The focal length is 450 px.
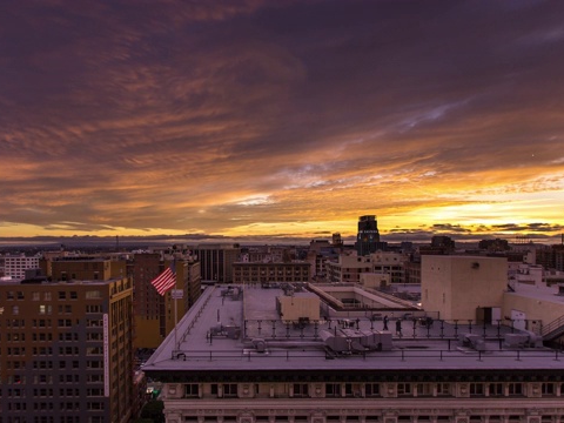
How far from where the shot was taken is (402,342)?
49.0 meters

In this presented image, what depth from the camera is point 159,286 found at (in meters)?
50.1

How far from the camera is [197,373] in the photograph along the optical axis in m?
39.7

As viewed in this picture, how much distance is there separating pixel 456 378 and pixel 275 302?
35.7 meters

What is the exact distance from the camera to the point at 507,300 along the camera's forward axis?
58306mm

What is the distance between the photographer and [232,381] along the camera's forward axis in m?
40.6

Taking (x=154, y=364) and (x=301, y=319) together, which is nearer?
(x=154, y=364)

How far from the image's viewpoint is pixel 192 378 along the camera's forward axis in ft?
132

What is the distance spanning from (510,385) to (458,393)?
5.03 m

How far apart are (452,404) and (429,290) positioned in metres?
24.2

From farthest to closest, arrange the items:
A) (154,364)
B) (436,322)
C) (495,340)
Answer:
(436,322), (495,340), (154,364)

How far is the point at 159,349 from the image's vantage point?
149ft

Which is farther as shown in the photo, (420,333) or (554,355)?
(420,333)

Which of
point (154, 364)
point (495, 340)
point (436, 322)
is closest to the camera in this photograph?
point (154, 364)

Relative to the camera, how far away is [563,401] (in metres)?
42.8

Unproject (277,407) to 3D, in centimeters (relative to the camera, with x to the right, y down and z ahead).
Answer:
(-43, 1784, 4072)

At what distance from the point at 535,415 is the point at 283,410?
76.2ft

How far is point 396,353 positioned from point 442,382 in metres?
4.73

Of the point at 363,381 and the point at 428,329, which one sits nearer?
the point at 363,381

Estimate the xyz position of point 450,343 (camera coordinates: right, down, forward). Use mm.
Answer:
(17792, 14063, 48813)

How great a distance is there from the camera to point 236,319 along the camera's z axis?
2433 inches

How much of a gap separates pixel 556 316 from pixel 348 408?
2588 centimetres

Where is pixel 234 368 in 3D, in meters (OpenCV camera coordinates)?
(-4.31, 14.09, 39.82)
